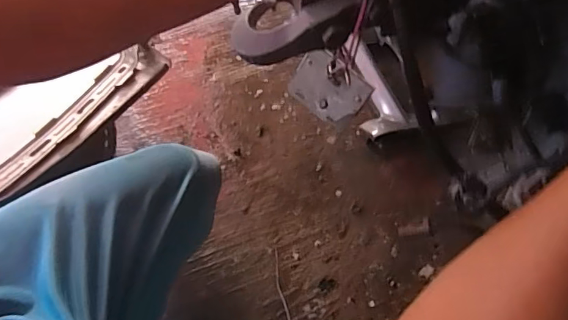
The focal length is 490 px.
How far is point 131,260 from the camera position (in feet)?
1.809

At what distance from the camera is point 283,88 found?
1.077 metres

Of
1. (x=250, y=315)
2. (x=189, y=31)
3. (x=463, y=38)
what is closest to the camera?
(x=463, y=38)

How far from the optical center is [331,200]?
35.93 inches

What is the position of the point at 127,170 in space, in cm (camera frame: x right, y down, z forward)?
(-19.5, 1.3, 60.8)

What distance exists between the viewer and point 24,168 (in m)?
0.686

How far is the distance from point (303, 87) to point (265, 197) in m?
0.252

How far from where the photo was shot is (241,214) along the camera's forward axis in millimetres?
908

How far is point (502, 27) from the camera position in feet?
1.307

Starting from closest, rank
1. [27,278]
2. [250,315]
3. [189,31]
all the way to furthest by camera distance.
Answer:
1. [27,278]
2. [250,315]
3. [189,31]

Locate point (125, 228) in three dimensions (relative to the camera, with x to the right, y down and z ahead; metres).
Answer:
(-0.184, 0.080, 0.565)

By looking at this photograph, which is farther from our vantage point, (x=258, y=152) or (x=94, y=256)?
(x=258, y=152)

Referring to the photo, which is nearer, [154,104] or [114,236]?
[114,236]

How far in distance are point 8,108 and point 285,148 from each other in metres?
0.503

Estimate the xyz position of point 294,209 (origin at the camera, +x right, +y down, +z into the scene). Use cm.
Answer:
(2.0, 9.2, 90.9)

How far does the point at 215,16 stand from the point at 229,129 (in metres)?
0.393

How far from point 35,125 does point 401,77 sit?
763 mm

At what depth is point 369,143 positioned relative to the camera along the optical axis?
99.5 cm

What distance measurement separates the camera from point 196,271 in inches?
33.11

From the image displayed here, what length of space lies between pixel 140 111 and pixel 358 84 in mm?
535

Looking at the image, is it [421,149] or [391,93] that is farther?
[391,93]

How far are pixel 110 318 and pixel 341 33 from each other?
0.375 metres

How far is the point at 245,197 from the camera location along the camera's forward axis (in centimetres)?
93.2
